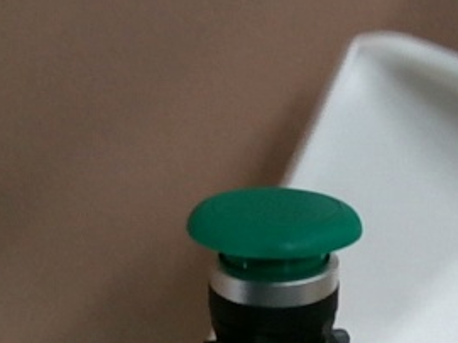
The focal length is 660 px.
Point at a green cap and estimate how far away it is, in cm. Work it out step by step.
Pixel: (272, 234)
Opposite edges: (190, 234), (360, 234)
Size in pixels = 360 - 190 = 170 px
Real size: about 3.6 cm
Distance from the camera = focal length * real size / size in pixels = 660 * 3.6 / 170 = 14.0 cm
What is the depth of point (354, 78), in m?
0.20
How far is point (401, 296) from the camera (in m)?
0.22
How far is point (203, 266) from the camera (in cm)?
29.0
